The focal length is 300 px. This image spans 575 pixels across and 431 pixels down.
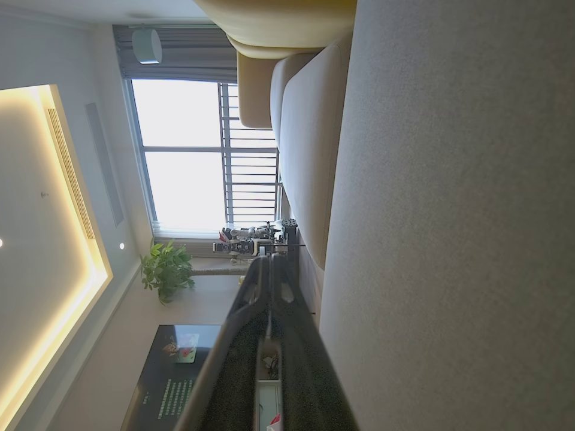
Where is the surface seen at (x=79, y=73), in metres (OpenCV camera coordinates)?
(-2.038, -1.397, 2.738)

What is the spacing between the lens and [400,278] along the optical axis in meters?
0.236

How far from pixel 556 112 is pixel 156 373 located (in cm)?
321.1

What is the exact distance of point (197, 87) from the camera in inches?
128.47

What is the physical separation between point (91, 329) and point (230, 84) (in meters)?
2.953

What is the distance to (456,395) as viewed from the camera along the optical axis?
0.179 metres

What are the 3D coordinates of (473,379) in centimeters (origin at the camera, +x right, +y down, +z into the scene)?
(10.0, 8.9, 16.6)

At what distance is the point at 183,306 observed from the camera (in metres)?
3.425

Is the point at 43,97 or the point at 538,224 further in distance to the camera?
the point at 43,97

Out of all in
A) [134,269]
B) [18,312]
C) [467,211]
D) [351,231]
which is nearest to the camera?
[467,211]

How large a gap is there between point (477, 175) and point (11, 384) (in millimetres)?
2999

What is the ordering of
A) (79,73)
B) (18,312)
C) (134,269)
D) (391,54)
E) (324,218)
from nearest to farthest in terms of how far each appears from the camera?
(391,54) → (324,218) → (18,312) → (79,73) → (134,269)

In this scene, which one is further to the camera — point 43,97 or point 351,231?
point 43,97

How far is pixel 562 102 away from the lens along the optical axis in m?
0.113

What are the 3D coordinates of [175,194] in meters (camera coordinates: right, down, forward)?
(-1.502, -0.283, 3.915)

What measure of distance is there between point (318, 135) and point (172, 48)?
295.9 centimetres

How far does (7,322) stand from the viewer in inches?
75.48

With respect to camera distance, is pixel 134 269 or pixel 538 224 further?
pixel 134 269

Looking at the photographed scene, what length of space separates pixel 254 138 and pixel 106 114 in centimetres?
167.9

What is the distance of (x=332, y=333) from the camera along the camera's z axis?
1.455ft

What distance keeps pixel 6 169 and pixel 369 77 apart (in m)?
2.692

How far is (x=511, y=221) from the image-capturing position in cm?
13.9

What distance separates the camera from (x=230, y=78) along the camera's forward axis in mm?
3078
